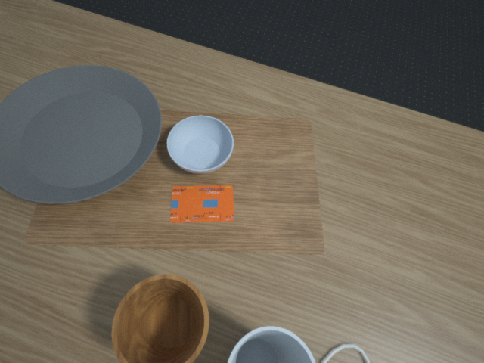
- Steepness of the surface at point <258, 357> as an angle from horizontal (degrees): 0 degrees
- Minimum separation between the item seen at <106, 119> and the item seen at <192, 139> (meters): 0.013 m
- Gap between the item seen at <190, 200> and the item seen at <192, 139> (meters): 0.018 m
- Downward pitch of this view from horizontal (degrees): 64 degrees
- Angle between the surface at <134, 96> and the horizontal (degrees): 38 degrees
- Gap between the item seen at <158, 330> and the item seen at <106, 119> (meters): 0.141 m
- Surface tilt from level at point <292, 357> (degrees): 83 degrees
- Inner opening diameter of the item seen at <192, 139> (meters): 0.090 m
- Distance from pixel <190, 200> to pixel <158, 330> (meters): 0.161 m
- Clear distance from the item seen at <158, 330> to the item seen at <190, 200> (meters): 0.090 m
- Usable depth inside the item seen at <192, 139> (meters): 0.028 m
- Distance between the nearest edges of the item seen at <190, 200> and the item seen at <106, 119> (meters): 0.049 m
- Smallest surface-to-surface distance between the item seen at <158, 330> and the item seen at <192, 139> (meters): 0.147 m
